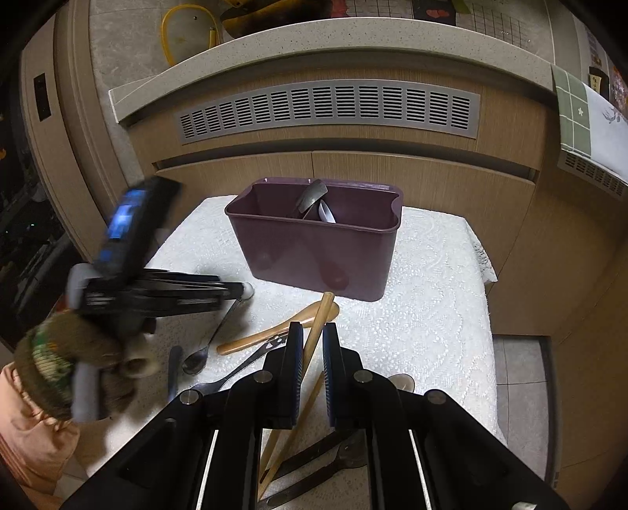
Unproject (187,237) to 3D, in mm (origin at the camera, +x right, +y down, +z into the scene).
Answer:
(-238, -55, 412)

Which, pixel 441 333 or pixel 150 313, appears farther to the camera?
pixel 441 333

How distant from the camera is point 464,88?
0.774 ft

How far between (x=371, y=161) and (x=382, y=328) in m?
0.283

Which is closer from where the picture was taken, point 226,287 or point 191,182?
point 226,287

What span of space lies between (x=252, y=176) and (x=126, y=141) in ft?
1.320

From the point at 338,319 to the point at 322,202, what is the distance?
5.20 inches

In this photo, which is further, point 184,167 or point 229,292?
point 184,167

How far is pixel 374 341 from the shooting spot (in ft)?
0.777

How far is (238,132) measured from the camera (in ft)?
1.308

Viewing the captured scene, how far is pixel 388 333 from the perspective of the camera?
0.241 metres

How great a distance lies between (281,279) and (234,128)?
0.316 metres

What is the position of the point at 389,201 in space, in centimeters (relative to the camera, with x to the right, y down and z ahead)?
(8.6, -7.2, 25.3)

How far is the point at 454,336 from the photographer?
224 millimetres

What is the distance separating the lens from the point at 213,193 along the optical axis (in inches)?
20.47

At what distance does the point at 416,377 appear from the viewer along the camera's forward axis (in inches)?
7.92

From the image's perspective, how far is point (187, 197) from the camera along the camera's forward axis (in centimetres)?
55.2

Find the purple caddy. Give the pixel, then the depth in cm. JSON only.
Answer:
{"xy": [314, 251], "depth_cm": 24.3}

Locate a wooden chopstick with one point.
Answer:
(317,328)
